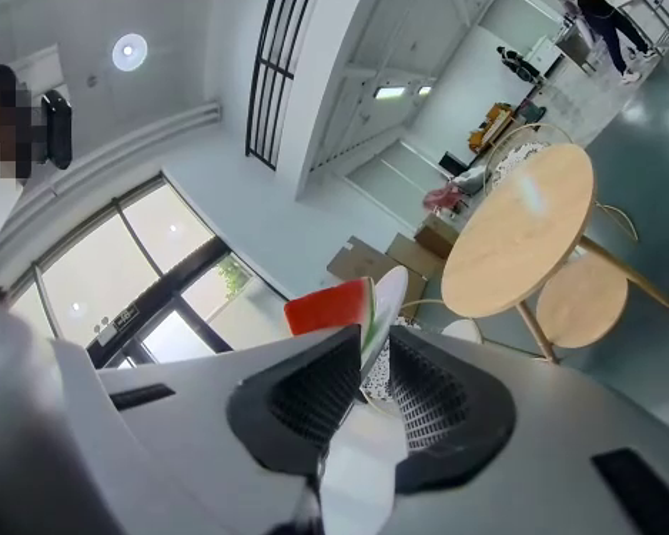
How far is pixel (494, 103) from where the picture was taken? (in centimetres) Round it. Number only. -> 372
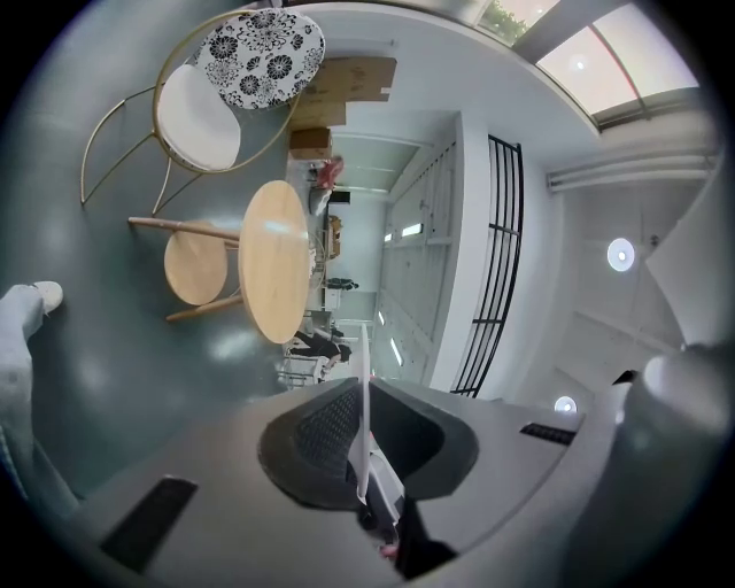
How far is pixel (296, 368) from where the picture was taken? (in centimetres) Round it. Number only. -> 268
